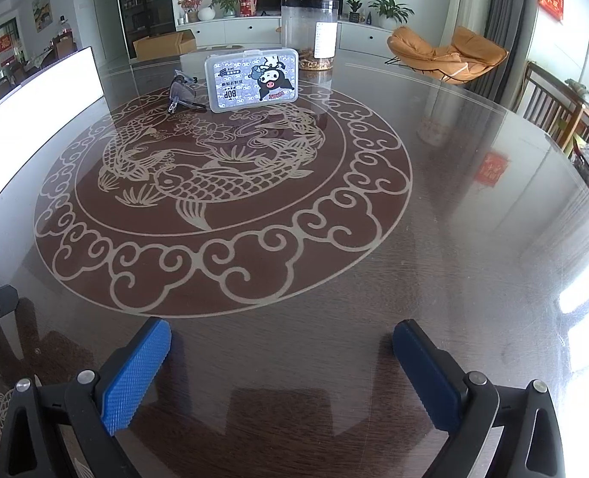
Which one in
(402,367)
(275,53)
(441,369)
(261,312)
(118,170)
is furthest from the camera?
(275,53)

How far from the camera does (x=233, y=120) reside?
22.4 centimetres

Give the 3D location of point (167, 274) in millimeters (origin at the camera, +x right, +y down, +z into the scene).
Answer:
(-66, 19, 126)

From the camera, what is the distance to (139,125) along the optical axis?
0.23m

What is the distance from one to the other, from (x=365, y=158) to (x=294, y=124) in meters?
0.07

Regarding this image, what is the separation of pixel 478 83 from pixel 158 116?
8.727ft

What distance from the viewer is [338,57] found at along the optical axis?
41.0 cm

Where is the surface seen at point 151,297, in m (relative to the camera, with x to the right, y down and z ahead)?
(-0.072, 0.030, 0.118)

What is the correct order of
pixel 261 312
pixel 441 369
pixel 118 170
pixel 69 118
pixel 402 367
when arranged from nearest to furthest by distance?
1. pixel 441 369
2. pixel 402 367
3. pixel 261 312
4. pixel 118 170
5. pixel 69 118

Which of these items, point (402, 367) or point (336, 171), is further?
point (336, 171)

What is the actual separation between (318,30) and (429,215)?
1.026ft

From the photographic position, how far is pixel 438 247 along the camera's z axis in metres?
0.15

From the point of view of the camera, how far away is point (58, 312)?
0.340ft

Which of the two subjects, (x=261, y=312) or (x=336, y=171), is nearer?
(x=261, y=312)

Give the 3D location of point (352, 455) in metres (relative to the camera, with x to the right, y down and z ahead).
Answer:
(0.026, 0.088, 0.079)

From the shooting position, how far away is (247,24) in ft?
6.62

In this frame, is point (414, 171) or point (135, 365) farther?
point (414, 171)

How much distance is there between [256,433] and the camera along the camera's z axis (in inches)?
3.33

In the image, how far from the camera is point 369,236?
0.15 metres

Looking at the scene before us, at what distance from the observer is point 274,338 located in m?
0.11

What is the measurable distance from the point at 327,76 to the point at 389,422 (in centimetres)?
38.7

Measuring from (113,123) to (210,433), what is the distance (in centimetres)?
32.2
